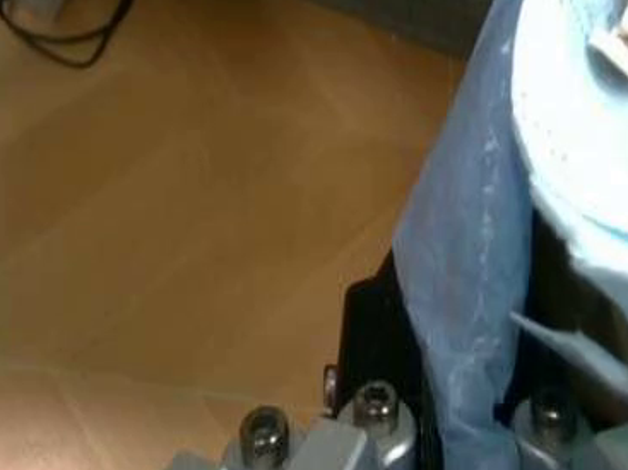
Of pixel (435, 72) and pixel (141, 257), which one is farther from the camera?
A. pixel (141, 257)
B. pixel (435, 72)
B
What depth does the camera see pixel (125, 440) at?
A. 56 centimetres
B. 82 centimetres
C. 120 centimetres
B
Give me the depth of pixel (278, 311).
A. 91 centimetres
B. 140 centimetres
A
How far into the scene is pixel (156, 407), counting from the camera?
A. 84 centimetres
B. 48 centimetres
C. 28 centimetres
A
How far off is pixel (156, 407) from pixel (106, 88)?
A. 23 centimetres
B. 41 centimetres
B
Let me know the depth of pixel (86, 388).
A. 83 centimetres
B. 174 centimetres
A
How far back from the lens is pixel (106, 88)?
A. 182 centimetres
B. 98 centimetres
B
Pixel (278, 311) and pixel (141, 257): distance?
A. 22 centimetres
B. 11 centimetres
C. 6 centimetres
A
